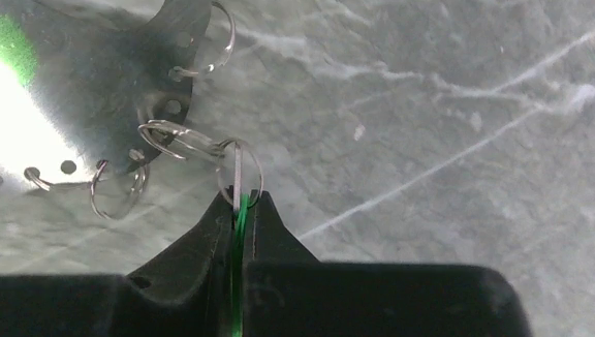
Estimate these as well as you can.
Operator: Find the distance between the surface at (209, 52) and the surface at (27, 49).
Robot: 5.1 centimeters.
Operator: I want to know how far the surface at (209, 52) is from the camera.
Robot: 13.6 centimeters.
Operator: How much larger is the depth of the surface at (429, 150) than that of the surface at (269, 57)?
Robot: 4.4 centimeters.
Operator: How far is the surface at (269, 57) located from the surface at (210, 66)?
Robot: 2.0 centimeters.
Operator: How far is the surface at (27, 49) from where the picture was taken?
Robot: 11.5 centimeters.
